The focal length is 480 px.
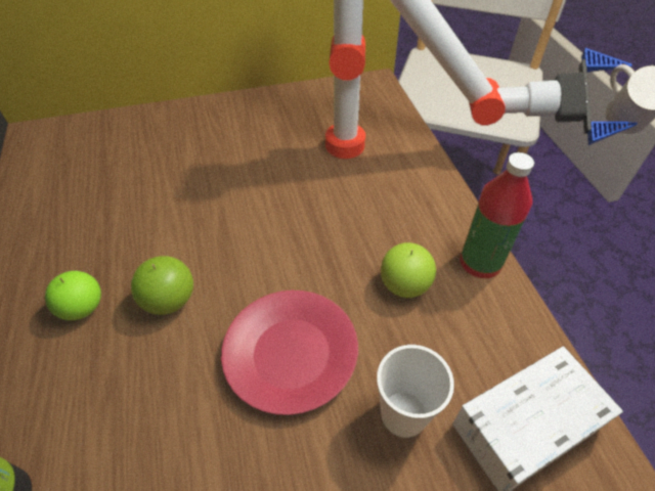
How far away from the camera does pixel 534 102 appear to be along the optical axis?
2.669 ft

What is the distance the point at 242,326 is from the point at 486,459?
354 millimetres

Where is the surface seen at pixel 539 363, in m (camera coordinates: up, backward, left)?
(-0.146, -0.579, -0.262)

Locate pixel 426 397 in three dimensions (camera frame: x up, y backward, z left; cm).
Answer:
(-19.1, -59.3, -12.4)

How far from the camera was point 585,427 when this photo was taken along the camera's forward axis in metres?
0.53

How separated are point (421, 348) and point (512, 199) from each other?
9.18 inches

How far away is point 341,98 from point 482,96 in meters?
0.25

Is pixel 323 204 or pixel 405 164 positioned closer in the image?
pixel 323 204

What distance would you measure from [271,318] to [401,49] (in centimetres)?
221.2

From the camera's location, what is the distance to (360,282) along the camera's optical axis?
2.407 ft

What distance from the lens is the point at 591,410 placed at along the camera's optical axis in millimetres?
542

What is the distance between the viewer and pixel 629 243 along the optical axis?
1.66 metres

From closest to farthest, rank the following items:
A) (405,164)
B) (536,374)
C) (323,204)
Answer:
(536,374)
(323,204)
(405,164)

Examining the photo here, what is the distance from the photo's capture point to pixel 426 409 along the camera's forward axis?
0.60 metres

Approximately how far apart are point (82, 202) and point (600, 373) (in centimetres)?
139.7

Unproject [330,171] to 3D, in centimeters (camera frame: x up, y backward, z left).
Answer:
(14.0, -89.5, -0.5)

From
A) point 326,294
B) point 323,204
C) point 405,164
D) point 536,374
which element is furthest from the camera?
point 405,164

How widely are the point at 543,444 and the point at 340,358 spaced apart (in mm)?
263

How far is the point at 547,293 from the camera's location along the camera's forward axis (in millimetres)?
1534

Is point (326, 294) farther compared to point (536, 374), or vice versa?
point (326, 294)

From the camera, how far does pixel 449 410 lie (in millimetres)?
606

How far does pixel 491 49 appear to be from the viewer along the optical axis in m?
2.52

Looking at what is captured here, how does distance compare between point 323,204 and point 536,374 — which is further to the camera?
point 323,204
